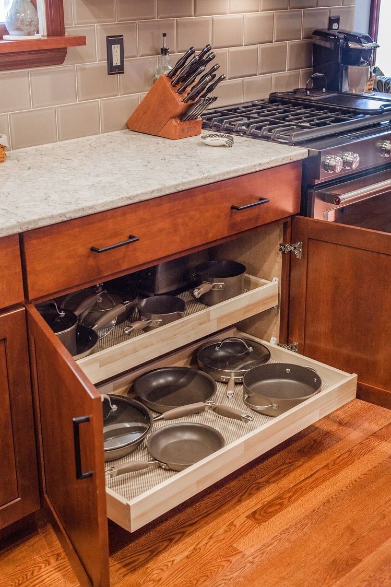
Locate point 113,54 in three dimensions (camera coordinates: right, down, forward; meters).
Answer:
(-0.28, -0.82, 2.19)

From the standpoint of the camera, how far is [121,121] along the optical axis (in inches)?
90.3

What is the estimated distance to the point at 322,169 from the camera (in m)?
2.01

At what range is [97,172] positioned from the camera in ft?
5.77

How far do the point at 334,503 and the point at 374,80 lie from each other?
6.36ft

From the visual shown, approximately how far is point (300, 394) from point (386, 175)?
2.92 ft

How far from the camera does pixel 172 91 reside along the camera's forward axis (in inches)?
82.0

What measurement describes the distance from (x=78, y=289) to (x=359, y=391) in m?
0.98

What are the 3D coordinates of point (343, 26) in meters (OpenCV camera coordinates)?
(0.73, -1.31, 3.12)

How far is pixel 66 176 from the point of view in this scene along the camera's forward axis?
172 centimetres

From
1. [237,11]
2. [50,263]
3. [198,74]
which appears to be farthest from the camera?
[237,11]

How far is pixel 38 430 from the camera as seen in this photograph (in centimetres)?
153

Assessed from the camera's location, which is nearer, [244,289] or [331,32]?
[244,289]

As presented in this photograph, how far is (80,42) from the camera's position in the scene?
200cm

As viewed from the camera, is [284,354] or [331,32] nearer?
[284,354]

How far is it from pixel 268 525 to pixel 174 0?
1816mm

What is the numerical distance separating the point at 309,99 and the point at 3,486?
194 centimetres

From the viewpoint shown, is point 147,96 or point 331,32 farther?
point 331,32

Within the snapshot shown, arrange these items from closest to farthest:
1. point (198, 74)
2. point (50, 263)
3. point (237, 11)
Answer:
1. point (50, 263)
2. point (198, 74)
3. point (237, 11)

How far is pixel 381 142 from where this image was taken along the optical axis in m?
2.20

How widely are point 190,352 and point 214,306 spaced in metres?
0.27

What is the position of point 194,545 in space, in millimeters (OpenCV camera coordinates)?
(-3, 666, 1679)

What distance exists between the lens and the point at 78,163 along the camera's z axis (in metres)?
1.86
